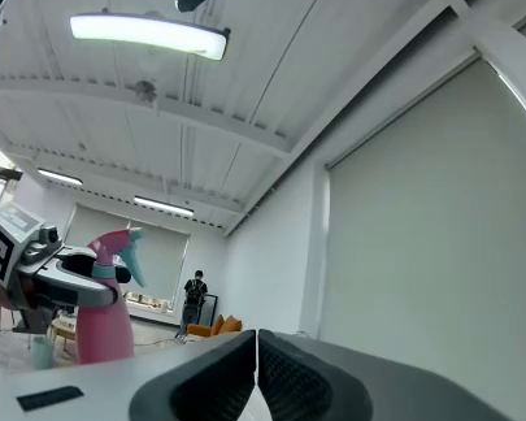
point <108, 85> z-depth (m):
1.5
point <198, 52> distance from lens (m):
1.1
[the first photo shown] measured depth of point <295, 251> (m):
1.7
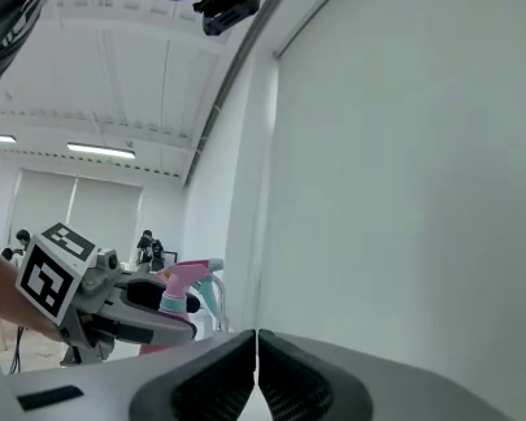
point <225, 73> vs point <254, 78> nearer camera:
point <254, 78>
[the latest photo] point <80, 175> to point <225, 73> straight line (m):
4.3
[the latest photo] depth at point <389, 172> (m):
0.4
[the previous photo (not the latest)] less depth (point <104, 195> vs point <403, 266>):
point <403, 266>
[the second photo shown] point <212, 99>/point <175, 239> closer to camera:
point <212, 99>
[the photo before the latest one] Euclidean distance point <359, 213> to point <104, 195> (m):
5.7
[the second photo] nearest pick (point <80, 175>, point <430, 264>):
point <430, 264>
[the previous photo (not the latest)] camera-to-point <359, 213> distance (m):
1.3
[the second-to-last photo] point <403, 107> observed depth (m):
1.1
